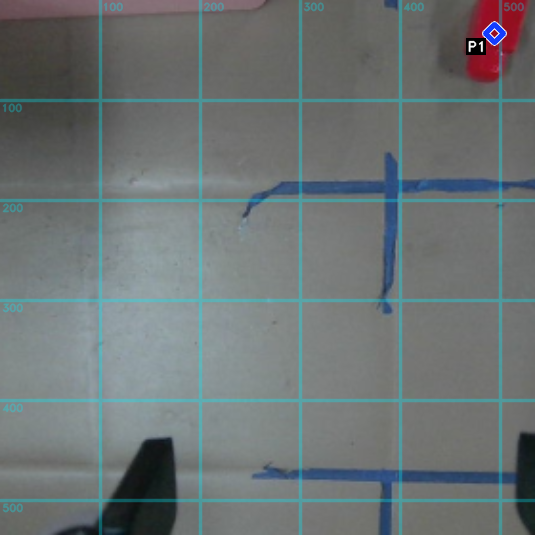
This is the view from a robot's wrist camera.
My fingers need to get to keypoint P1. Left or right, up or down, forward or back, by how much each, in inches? right: 4.8 in, up: 7.1 in, forward: 10.0 in
